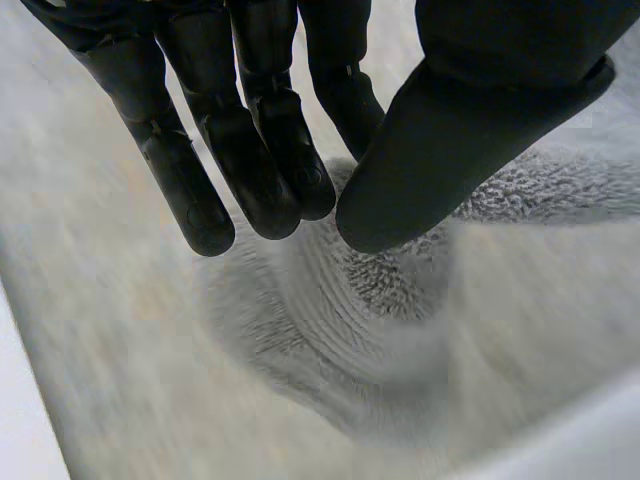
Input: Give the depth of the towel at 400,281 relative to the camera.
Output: 58.7 cm
